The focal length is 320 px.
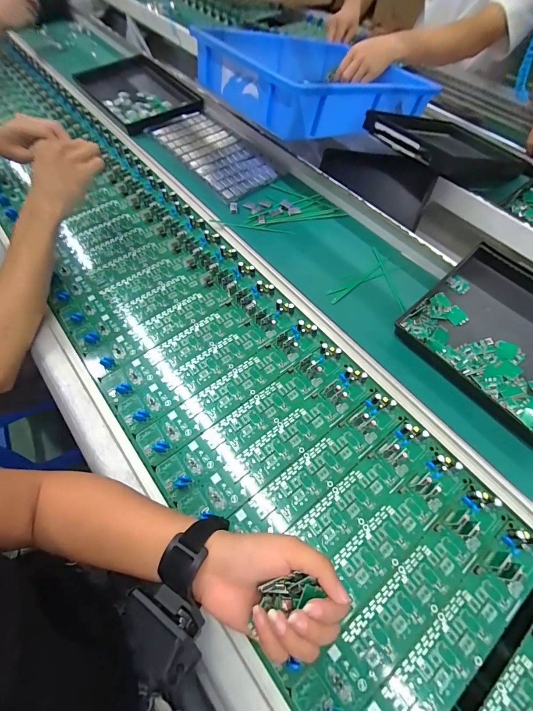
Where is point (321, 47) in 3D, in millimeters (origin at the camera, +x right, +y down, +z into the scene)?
(125, -708, 738)

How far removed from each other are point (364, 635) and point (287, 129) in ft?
2.206

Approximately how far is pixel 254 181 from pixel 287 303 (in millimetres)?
298

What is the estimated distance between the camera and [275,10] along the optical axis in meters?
1.134

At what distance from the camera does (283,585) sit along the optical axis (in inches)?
9.54

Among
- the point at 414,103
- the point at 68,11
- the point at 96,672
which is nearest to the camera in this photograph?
the point at 96,672

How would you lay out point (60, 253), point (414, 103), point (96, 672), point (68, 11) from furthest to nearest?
point (68, 11) > point (414, 103) > point (60, 253) > point (96, 672)

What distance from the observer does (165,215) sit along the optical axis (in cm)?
57.0

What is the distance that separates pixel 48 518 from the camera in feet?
0.967

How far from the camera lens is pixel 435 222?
0.716 metres

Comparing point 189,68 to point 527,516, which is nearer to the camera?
point 527,516

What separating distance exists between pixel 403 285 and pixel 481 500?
312mm

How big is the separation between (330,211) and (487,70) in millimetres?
689

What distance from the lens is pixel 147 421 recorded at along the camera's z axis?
0.402 metres

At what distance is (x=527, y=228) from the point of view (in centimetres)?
51.5

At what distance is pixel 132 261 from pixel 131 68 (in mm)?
671

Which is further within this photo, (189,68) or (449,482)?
(189,68)

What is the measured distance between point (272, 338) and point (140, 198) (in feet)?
1.267

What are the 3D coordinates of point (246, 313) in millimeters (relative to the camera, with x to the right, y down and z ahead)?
(-31, -64, 487)

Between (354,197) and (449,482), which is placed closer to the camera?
(449,482)

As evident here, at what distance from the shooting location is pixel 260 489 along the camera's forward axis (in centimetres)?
36.5

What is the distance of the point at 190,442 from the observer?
389 mm

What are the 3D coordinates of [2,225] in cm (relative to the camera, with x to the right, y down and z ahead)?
(-48.0, -23.7, 58.6)
